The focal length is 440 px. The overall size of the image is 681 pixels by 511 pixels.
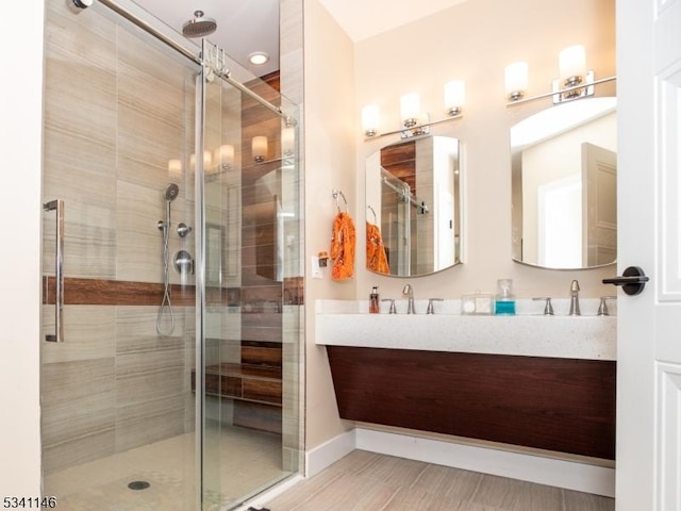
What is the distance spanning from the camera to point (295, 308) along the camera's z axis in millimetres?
2369

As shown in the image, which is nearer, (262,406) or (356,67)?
(262,406)

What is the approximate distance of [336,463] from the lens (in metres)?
2.50

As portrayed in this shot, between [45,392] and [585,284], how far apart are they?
250 cm

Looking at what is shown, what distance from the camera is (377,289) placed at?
276 cm

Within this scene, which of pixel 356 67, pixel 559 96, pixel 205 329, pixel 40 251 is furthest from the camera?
pixel 356 67

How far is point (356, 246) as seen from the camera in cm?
287

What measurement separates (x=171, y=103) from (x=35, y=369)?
4.51 ft

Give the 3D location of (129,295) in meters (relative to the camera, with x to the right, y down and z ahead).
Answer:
(-1.02, 0.19, 2.12)

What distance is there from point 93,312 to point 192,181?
749 mm

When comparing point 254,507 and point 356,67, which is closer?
point 254,507

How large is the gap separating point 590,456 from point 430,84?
215cm

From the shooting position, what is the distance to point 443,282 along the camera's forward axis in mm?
2588

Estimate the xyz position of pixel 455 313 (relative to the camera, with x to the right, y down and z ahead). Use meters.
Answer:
(0.66, 0.33, 2.50)

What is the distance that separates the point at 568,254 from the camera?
2227mm

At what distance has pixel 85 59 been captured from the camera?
1867mm

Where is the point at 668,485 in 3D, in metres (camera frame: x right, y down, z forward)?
(0.91, 0.64, 1.22)

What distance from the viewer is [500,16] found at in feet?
8.20

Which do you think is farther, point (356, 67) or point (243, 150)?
point (356, 67)

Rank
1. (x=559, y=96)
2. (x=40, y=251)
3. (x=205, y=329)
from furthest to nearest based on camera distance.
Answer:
(x=559, y=96)
(x=205, y=329)
(x=40, y=251)

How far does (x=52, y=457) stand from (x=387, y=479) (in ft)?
5.05

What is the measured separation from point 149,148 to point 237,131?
446 mm

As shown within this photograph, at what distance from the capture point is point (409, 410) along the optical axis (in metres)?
2.31
